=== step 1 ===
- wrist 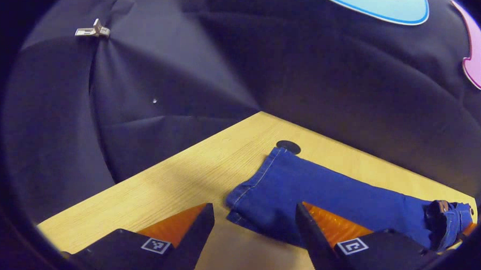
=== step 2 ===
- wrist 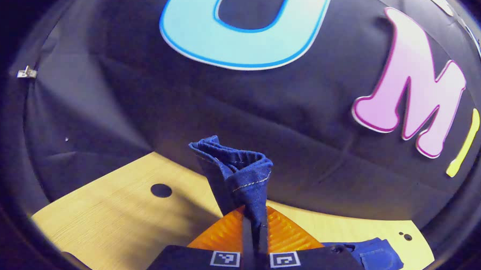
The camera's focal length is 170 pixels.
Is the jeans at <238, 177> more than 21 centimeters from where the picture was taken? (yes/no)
no
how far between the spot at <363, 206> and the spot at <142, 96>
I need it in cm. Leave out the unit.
70.3
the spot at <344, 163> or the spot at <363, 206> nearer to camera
spot at <344, 163>
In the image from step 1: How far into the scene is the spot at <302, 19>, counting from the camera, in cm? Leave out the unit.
24.5
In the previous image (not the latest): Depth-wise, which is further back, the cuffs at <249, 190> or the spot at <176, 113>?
spot at <176, 113>
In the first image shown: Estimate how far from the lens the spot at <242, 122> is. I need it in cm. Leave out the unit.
39.8
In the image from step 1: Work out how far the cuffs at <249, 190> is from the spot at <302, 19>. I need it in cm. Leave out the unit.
35.4
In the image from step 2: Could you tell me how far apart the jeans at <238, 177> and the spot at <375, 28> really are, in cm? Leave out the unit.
34.9
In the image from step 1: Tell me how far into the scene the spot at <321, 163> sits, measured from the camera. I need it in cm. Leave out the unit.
30.2
